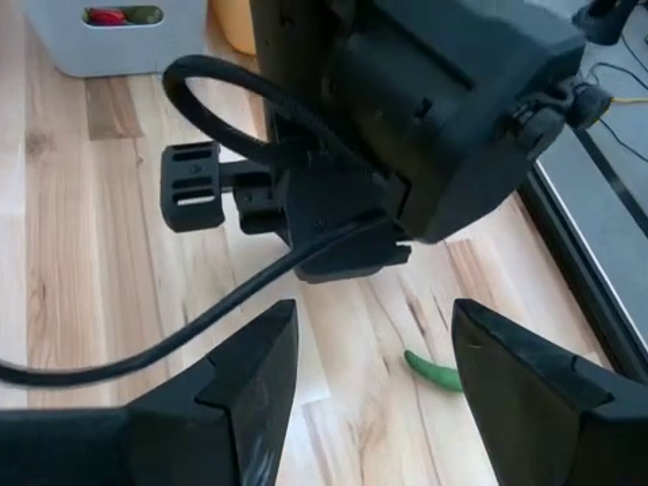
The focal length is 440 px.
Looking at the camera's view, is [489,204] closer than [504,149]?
No

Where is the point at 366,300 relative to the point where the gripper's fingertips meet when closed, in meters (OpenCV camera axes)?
(0.018, 0.023, 0.215)

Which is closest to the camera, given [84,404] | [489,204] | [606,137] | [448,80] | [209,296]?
[448,80]

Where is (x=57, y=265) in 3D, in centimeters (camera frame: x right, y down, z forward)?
(-17.8, 1.5, 29.4)

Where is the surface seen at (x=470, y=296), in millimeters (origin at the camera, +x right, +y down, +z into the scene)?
(117, 42, 343)

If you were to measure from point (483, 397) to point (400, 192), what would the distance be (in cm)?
7.3

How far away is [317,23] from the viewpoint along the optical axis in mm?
154

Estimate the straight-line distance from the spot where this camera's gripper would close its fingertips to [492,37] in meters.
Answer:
0.082

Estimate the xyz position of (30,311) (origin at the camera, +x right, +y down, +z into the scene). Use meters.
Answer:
(-0.185, 0.043, 0.277)

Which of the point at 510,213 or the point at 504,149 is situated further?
the point at 510,213

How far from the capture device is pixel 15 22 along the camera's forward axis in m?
0.387

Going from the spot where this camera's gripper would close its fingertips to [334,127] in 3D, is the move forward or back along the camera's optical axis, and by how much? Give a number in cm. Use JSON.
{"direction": "forward", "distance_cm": 5.3}

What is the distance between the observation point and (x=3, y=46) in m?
0.372

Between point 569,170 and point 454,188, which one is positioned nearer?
point 454,188

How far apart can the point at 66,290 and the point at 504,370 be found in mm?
290

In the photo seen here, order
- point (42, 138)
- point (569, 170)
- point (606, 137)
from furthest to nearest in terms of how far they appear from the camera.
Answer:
point (606, 137) > point (569, 170) > point (42, 138)

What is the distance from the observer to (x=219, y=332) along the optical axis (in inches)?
11.52

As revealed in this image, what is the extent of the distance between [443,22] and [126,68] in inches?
13.06

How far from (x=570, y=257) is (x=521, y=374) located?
0.343 m

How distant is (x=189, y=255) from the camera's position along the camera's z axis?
1.033 feet

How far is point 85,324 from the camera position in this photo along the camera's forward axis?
280mm

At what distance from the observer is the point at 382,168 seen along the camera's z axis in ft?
0.480

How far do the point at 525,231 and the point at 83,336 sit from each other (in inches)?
14.02

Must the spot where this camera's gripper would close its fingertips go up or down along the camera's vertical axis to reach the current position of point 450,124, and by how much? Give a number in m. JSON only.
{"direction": "up", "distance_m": 0.052}

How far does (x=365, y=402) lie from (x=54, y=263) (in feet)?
0.746

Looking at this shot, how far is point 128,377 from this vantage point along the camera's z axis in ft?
0.886

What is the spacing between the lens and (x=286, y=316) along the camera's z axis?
9.2cm
